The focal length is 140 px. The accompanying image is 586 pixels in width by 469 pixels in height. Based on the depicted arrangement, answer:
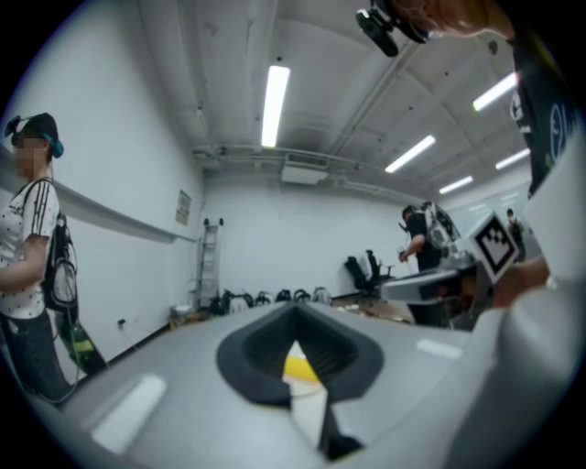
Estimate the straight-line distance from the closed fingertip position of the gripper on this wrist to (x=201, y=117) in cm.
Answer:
243.5

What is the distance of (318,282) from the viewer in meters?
2.98

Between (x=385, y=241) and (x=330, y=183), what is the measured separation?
233.6 centimetres

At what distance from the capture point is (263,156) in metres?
2.59

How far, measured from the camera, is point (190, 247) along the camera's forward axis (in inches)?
92.04

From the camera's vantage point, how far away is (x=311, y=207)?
3.31 metres

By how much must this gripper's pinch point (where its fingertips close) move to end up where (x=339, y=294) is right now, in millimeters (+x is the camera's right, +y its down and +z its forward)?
(1072, 1395, 2928)

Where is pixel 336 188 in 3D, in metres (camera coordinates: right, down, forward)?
(1.174, -1.248, 3.601)

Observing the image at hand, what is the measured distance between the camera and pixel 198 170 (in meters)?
2.40

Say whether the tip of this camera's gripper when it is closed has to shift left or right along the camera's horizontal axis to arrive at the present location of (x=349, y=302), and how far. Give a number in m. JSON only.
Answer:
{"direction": "right", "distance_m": 1.184}

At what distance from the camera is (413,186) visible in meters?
4.08

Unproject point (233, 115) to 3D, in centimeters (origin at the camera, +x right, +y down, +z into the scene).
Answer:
(-98.7, -192.1, 173.8)

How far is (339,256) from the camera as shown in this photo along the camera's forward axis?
322.2 cm

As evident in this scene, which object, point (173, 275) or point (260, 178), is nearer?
point (173, 275)

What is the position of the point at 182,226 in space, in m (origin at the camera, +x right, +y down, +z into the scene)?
(-1.895, -0.118, 1.989)

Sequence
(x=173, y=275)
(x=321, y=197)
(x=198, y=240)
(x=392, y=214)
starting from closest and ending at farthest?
(x=173, y=275)
(x=198, y=240)
(x=321, y=197)
(x=392, y=214)

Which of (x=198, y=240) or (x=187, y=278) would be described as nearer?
(x=187, y=278)

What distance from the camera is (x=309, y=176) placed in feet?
9.60

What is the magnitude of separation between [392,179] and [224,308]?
574.7cm

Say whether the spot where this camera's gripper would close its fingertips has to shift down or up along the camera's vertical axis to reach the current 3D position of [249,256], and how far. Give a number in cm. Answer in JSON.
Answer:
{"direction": "down", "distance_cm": 41.1}

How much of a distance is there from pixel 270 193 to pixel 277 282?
6.571 feet

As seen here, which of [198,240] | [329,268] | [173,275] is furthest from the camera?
[329,268]

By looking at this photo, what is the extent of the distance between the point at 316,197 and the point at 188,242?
9.877 ft

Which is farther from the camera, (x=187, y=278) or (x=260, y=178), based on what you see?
(x=260, y=178)

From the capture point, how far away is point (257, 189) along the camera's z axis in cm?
308.5

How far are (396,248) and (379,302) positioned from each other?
2.21 meters

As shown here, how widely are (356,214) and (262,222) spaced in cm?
250.4
